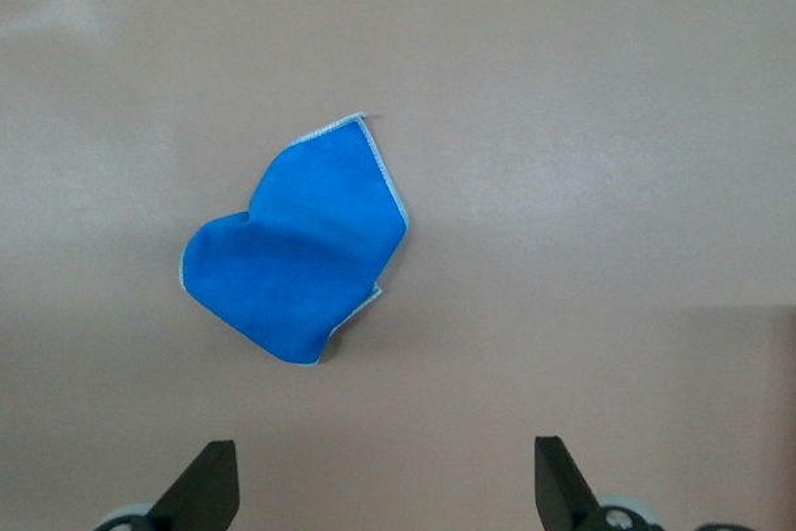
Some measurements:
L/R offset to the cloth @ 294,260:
Left by 10.3 centimeters
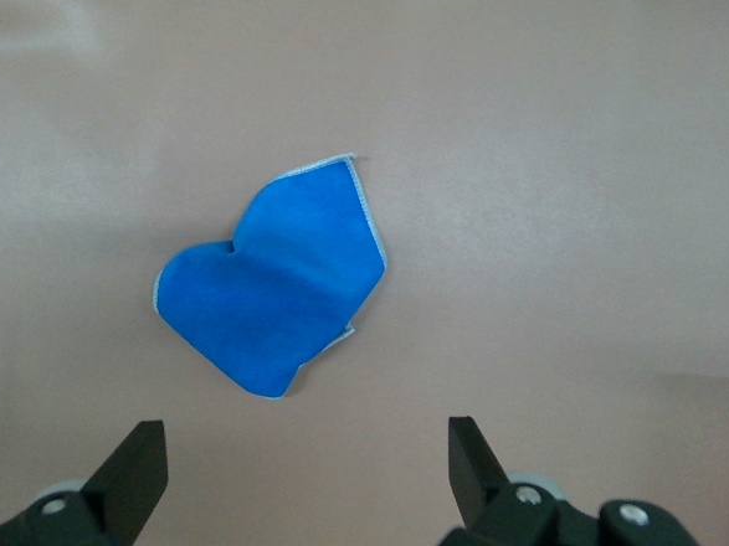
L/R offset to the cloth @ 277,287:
Left by 4.4 centimeters
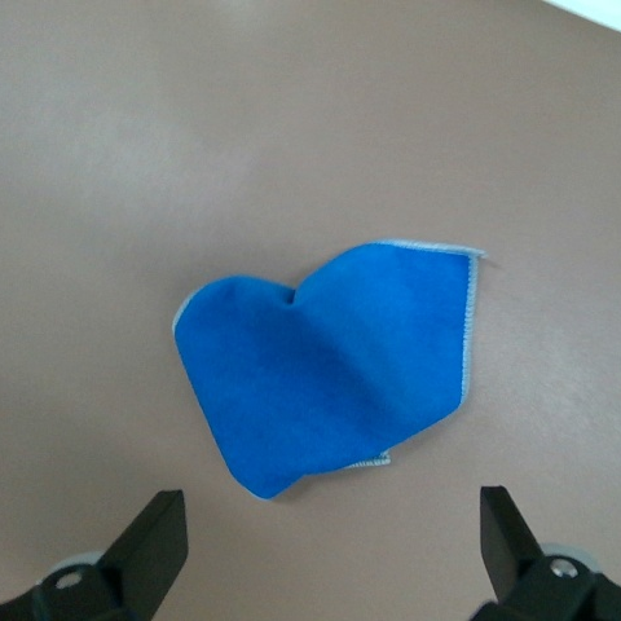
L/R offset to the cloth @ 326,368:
Left by 1.6 centimeters
